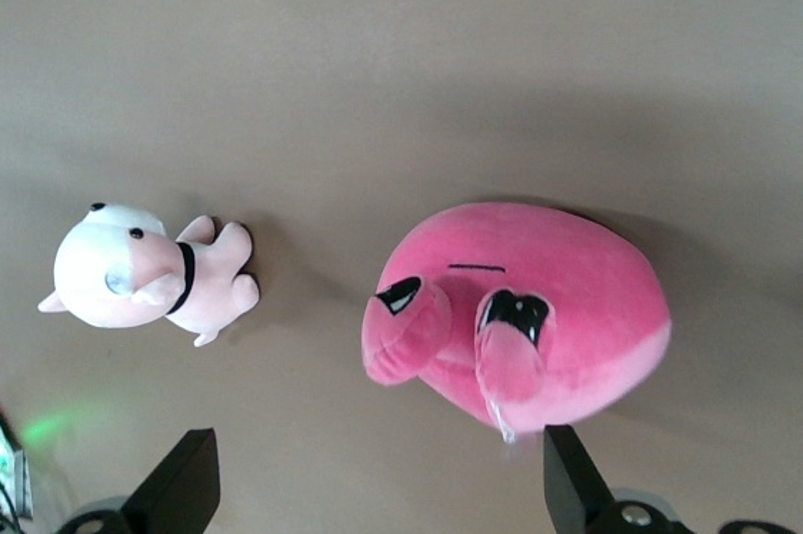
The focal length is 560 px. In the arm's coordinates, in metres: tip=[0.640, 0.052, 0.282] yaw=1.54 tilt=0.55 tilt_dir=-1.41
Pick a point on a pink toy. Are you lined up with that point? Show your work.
Pink toy: pixel (529, 319)
Where the gripper would land: (511, 322)
Offset right in the picture: about 0.005 m
Offset up in the picture: about -0.001 m
Picture right, in the arm's axes = (cos(yaw), sin(yaw)) = (cos(1.54), sin(1.54)) = (0.031, 1.000)
Picture up, in the arm's axes = (-sin(yaw), cos(yaw)) = (-1.000, 0.031)
Move = offset right * picture right + offset up * picture up = 0.005 * (0.031, 1.000) + (-0.001) * (-1.000, 0.031) = (0.001, 0.005) m
Goal = tip + move = (0.640, 0.052) + (0.001, 0.005) = (0.641, 0.057) m
Distance to move = sqrt(0.001^2 + 0.005^2) = 0.005 m
Lined up (within 0.02 m)? 0.005 < 0.02, so yes
